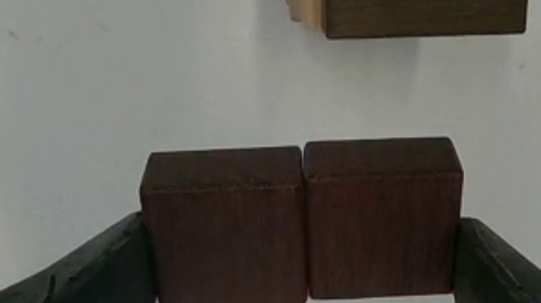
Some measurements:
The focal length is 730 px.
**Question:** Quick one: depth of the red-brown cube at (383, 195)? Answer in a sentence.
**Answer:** Looking through the camera, the red-brown cube at (383, 195) is about 133mm away.

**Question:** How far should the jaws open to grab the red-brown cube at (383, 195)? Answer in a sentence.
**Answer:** Width-wise, the red-brown cube at (383, 195) comes in at 28mm.

